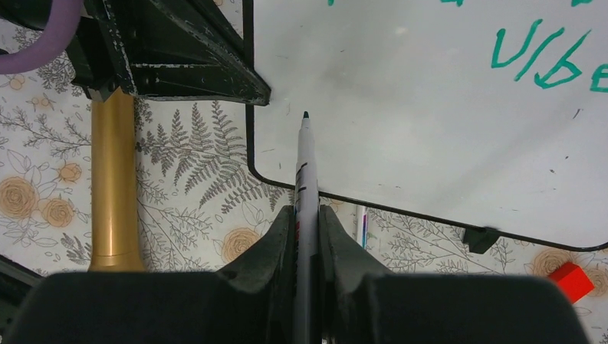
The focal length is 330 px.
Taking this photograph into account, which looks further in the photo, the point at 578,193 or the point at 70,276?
the point at 578,193

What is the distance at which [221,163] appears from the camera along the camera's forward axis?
0.303 m

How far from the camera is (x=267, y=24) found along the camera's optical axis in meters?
0.177

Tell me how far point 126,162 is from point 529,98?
29.6cm

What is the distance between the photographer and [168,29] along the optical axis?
0.178 metres

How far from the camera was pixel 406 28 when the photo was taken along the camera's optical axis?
164 mm

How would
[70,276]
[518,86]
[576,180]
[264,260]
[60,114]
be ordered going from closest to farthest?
[70,276]
[264,260]
[518,86]
[576,180]
[60,114]

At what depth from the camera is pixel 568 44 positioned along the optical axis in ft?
0.506

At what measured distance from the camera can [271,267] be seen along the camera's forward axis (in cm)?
8.0

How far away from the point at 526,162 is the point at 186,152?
26.8 centimetres

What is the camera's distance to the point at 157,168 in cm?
30.4

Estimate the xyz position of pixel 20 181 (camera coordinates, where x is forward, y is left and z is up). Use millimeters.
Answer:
(306, 262, -8)

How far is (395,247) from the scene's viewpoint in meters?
0.306

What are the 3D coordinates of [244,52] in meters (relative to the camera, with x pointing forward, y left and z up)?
(0.192, 0.035, 0.069)

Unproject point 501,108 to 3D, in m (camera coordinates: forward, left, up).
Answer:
(0.187, -0.113, 0.037)

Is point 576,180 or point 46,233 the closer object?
point 576,180

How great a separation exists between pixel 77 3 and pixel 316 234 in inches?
4.11

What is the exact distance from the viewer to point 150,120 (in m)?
0.302

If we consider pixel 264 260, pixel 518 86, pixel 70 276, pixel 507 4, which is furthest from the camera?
pixel 518 86

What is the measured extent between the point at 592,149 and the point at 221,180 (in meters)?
0.273

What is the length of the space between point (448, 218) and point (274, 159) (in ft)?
0.498

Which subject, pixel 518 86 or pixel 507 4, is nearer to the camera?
pixel 507 4

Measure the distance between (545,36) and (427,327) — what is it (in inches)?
7.04
